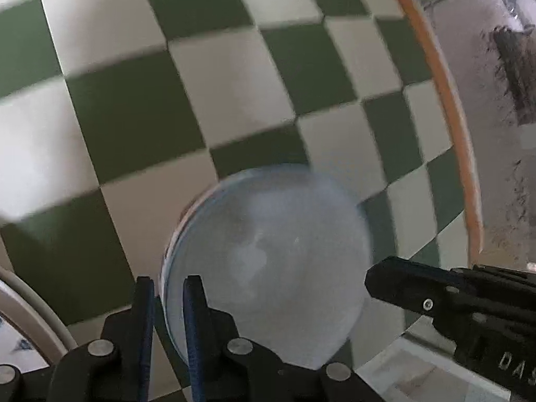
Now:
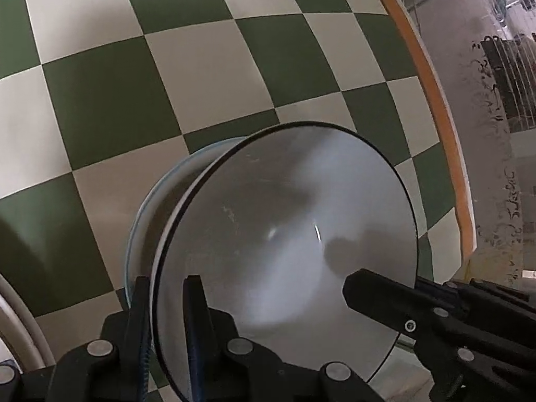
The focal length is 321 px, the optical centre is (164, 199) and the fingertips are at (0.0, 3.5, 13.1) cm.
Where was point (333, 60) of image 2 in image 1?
[352, 67]
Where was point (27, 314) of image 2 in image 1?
[62, 327]
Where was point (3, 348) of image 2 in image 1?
[38, 358]
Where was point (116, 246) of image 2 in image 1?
[144, 260]
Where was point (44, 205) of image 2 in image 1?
[73, 220]
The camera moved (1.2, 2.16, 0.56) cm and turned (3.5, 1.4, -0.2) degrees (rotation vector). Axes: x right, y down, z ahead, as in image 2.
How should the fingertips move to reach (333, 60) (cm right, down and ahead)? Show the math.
Same point in image 1: (352, 67)
Lens distortion: large, but it has little effect on this depth
With the camera's turn undone = (352, 67) rotated by (-3.5, -1.4, 0.2) degrees = (338, 92)
Shift in y = 92 − 60 = 32 px
Pixels from centre = 92 − 199 = -107 px
Depth = (focal length × move down − pixels from centre × move ahead) / shift = (321 × 2.16 − (-107) × 0.56) / 32 = (693.36 − (-59.92)) / 32 = 753.28 / 32 = 23.5 cm
Right of the camera ≈ 15.0 cm
Down from the camera ≈ -12.3 cm
Offset = (right, down, depth) − fingertips = (15.0, -12.3, 23.5) − (0.0, 3.5, 13.1) = (15.0, -15.8, 10.4) cm
Between the fingers? no
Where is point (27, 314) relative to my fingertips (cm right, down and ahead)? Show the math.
Same point in image 1: (62, 327)
Lens distortion: large, but it has little effect on this depth
With the camera's turn undone = (62, 327) rotated by (-3.5, -1.4, 0.2) degrees = (50, 351)
Shift in y = 351 − 314 = 37 px
Pixels from centre = 351 − 199 = 152 px
Depth = (focal length × move down − pixels from centre × move ahead) / shift = (321 × 2.16 − 152 × 0.56) / 37 = (693.36 − 85.12) / 37 = 608.24 / 37 = 16.4 cm
Right of the camera ≈ -7.8 cm
Down from the camera ≈ 6.6 cm
Offset = (right, down, depth) − fingertips = (-7.8, 6.6, 16.4) − (0.0, 3.5, 13.1) = (-7.8, 3.1, 3.3) cm
Between the fingers? no
